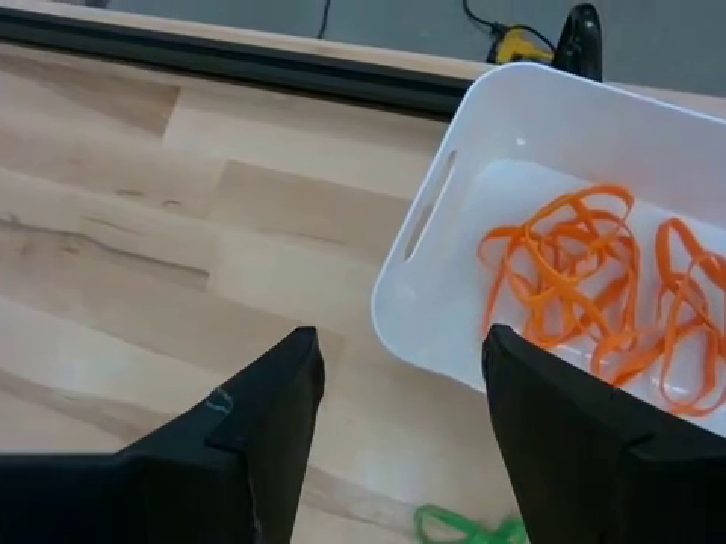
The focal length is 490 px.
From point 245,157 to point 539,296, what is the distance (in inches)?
7.87

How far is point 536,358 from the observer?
3.44 inches

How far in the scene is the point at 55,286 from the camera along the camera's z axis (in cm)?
33.1

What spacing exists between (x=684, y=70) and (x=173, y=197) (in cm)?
107.2

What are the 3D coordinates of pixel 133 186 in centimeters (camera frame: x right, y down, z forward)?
(-15.6, -5.8, 33.4)

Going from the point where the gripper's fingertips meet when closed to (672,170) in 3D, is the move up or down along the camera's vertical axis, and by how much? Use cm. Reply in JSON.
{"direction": "up", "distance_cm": 6.5}

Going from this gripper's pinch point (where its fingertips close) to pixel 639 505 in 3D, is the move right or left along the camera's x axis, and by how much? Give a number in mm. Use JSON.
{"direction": "right", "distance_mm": 22}

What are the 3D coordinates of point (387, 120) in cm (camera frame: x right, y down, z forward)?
(1.5, -9.5, 30.6)

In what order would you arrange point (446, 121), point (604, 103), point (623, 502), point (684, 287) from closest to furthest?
point (623, 502), point (604, 103), point (684, 287), point (446, 121)

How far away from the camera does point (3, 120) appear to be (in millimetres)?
368

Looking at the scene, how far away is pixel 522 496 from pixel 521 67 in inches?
6.98

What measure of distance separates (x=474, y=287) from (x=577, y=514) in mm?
207

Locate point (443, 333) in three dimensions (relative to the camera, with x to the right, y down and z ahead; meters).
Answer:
(0.045, 0.034, 0.273)

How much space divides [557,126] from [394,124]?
0.336ft

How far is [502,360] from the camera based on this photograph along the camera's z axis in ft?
0.306

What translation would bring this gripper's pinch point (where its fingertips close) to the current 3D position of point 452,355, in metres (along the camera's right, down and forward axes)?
(0.038, 0.028, 0.161)

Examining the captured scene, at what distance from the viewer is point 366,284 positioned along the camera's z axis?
0.289m

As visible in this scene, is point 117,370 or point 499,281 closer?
point 499,281

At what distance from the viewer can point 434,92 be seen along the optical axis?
0.289 m

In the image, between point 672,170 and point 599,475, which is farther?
point 672,170

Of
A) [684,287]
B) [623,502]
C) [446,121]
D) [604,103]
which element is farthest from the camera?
[446,121]

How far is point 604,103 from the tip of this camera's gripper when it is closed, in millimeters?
162

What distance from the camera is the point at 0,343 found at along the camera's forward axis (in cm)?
33.1

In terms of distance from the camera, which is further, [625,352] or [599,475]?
[625,352]

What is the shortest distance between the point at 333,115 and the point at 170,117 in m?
0.117

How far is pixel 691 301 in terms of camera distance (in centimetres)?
24.4

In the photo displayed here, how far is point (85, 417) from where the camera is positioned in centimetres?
30.8
